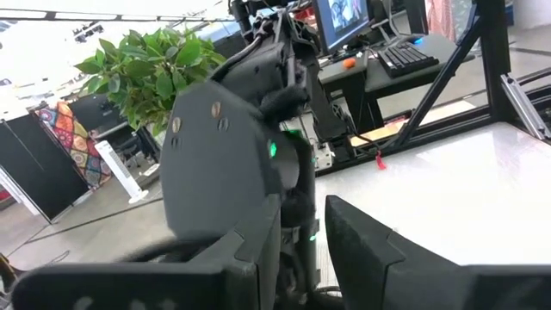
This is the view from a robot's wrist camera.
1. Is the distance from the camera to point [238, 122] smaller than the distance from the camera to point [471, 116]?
Yes
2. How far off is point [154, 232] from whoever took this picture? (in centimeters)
About 270.2 cm
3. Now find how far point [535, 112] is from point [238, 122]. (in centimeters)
About 64.8 cm
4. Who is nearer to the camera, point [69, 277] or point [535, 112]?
Point [69, 277]
